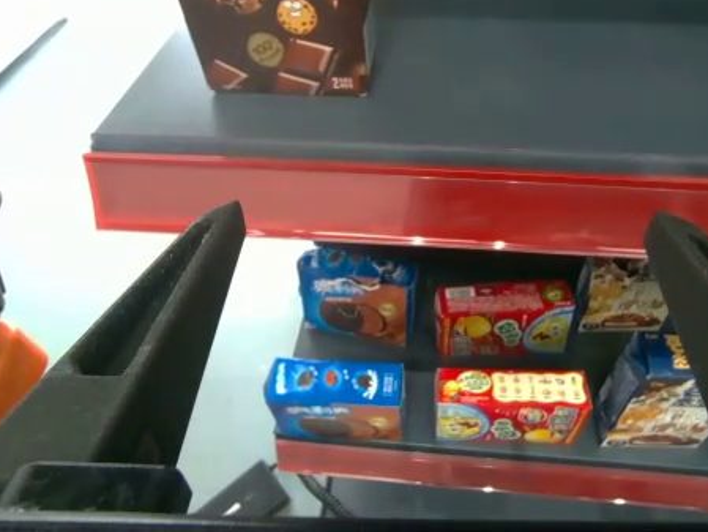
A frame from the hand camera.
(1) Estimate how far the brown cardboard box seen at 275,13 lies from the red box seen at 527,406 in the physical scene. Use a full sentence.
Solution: The distance from the red box seen at 527,406 to the brown cardboard box seen at 275,13 is 0.402 m.
